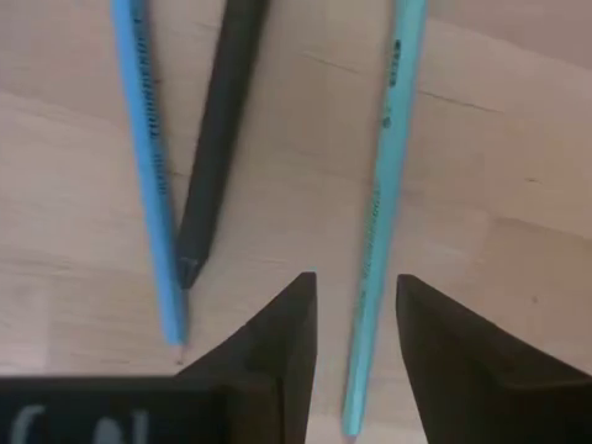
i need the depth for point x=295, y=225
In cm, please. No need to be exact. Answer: 13 cm, roughly.
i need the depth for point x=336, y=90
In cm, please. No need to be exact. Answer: 11 cm, roughly.
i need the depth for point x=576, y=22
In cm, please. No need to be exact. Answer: 10 cm, roughly.
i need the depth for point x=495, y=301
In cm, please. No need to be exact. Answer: 14 cm, roughly.
